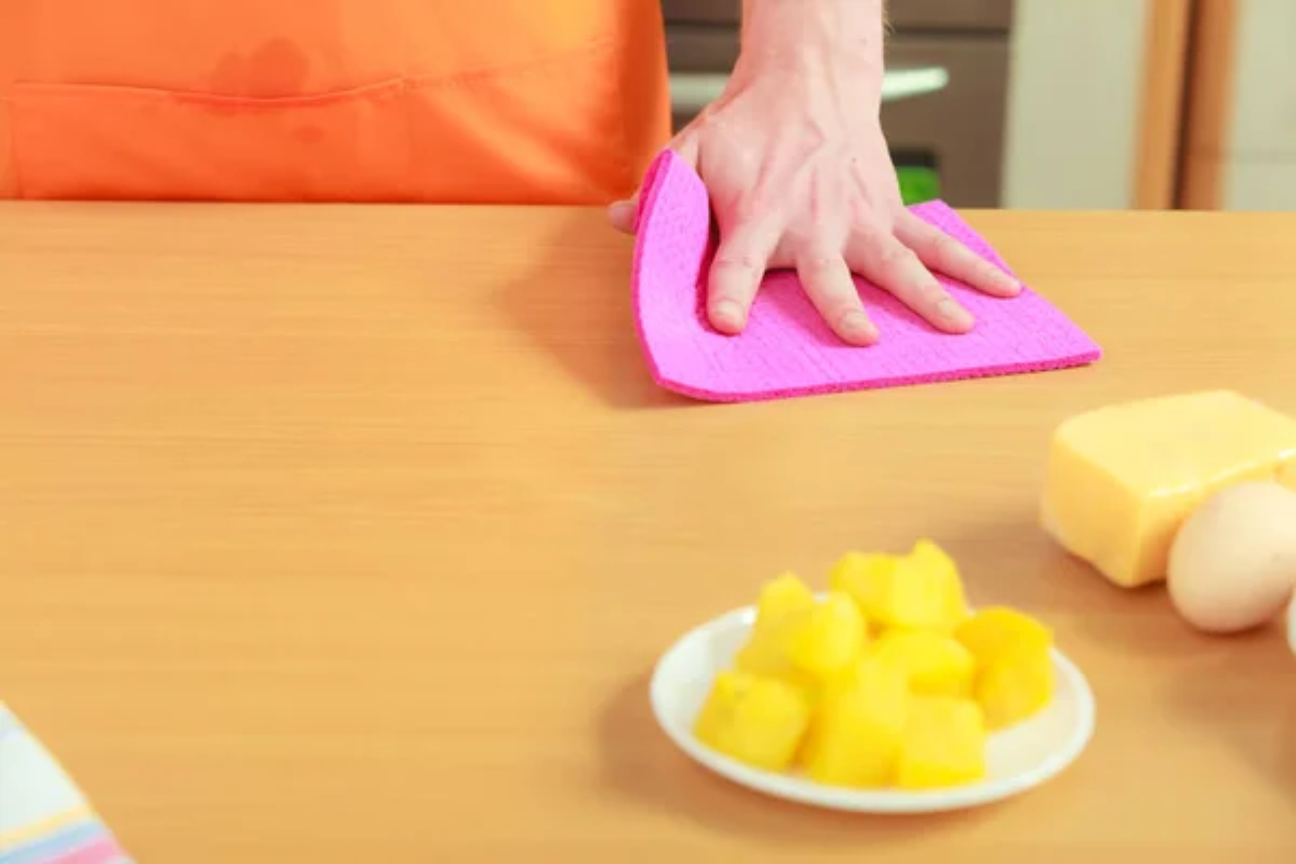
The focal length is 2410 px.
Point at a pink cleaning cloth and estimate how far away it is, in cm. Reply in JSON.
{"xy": [798, 325], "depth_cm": 107.1}
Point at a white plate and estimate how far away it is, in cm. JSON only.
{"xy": [1005, 750], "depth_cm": 75.7}
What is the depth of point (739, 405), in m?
0.988
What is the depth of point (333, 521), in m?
0.888
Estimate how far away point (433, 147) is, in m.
1.345
